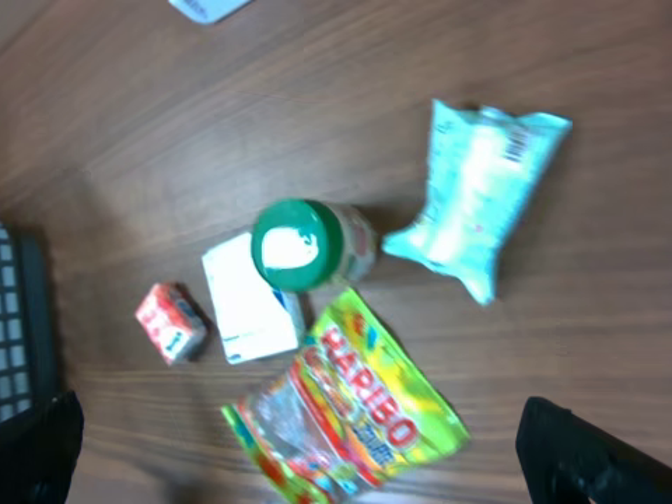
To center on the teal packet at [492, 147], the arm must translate right.
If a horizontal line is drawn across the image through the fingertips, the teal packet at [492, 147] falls above it.
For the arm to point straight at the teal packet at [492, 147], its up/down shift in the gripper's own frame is 1.1 cm up.
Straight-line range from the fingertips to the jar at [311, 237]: 21.4 cm.
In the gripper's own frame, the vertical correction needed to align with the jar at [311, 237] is 4.7 cm down.
